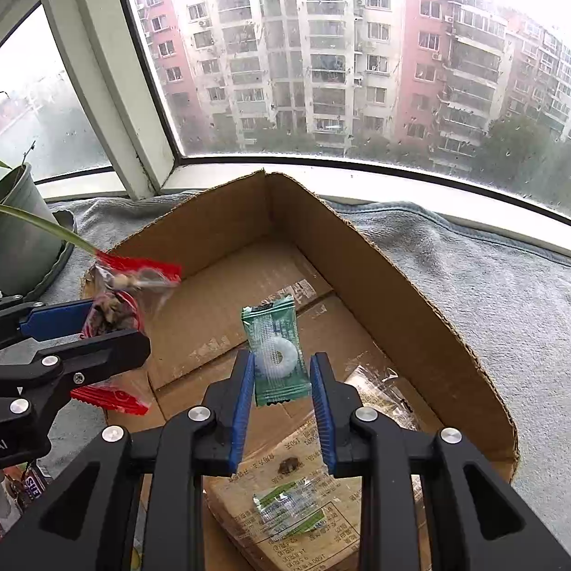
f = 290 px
the green mint packet seen at (x=271, y=326) width (real): 0.02 metres
the green mint packet seen at (x=271, y=326) depth estimate: 0.12 metres
the green mint packet seen at (x=271, y=326) measured length: 0.04 metres
